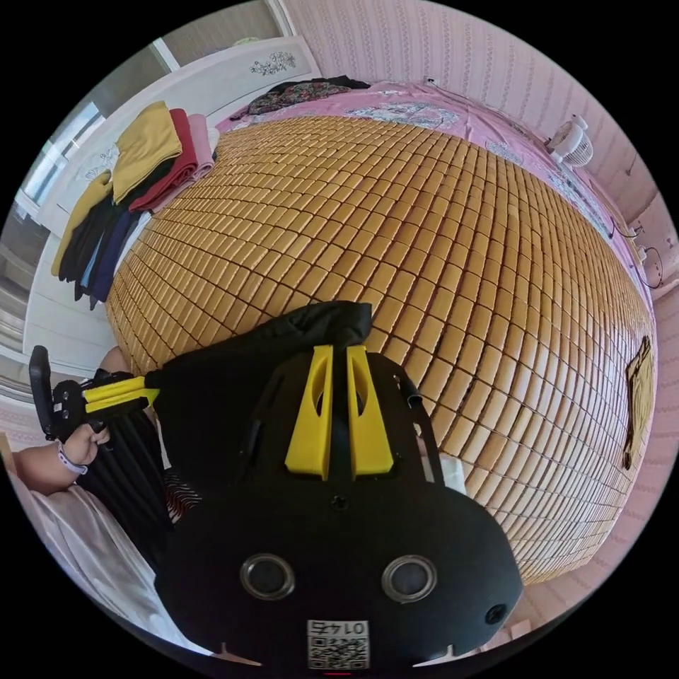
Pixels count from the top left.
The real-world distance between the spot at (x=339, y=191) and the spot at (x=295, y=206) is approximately 0.075 meters.
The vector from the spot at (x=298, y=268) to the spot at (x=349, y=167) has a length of 0.232 meters.
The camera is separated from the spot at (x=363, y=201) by 0.249 meters.
